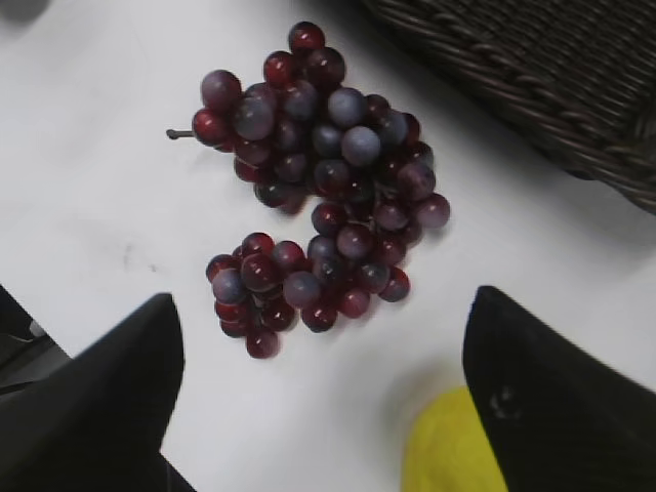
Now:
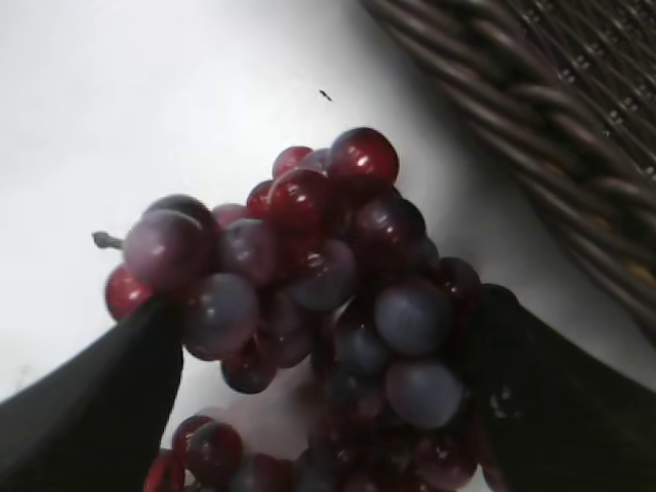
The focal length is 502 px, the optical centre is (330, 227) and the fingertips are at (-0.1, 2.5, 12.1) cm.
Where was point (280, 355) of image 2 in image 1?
[289, 172]
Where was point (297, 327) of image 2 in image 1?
[294, 140]
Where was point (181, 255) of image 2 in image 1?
[229, 86]
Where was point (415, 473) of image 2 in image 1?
[377, 230]
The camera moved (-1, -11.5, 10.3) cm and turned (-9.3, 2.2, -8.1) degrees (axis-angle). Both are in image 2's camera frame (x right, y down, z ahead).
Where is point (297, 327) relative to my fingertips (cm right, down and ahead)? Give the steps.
Match in image 1: (294, 140)
Lens distortion: small
With the camera's turn undone = (294, 140) rotated by (9.3, -2.2, 8.1) degrees = (292, 47)
Parallax in y = 47 - 327 = -280 px
Pixels from centre = 47 - 227 = -180 px
Depth = (focal length × move down - pixels from centre × move ahead) / parallax = (502 × (-11.5) - (-180) × 10.3) / (-280) = (-5773 - (-1854)) / (-280) = -3919 / (-280) = 14.0 cm
Right of the camera = (x - centre x) × depth / focal length = (297 - 330) × 14.0 / 502 = -0.9 cm
Down from the camera = (y - centre y) × depth / focal length = (327 - 227) × 14.0 / 502 = 2.8 cm
From the fingertips = (right, down, depth) - fingertips = (-0.9, 2.8, 14.0) - (-0.1, 2.5, 12.1) = (-0.8, 0.3, 1.9) cm
Would closing now pinch that exact spot? no
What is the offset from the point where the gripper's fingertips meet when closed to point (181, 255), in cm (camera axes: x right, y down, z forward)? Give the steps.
Match in image 1: (229, 86)
Lens distortion: small
With the camera's turn undone = (229, 86) rotated by (9.3, -2.2, 8.1) degrees = (230, -24)
Parallax in y = -24 - 255 = -279 px
Pixels from centre = -24 - 227 = -251 px
Depth = (focal length × move down - pixels from centre × move ahead) / parallax = (502 × (-11.5) - (-251) × 10.3) / (-279) = (-5773 - (-2585.3)) / (-279) = -3187.7 / (-279) = 11.4 cm
Right of the camera = (x - centre x) × depth / focal length = (181 - 330) × 11.4 / 502 = -3.4 cm
Down from the camera = (y - centre y) × depth / focal length = (255 - 227) × 11.4 / 502 = 0.6 cm
From the fingertips = (right, down, depth) - fingertips = (-3.4, 0.6, 11.4) - (-0.1, 2.5, 12.1) = (-3.3, -1.9, -0.7) cm
Would closing now pinch that exact spot? no
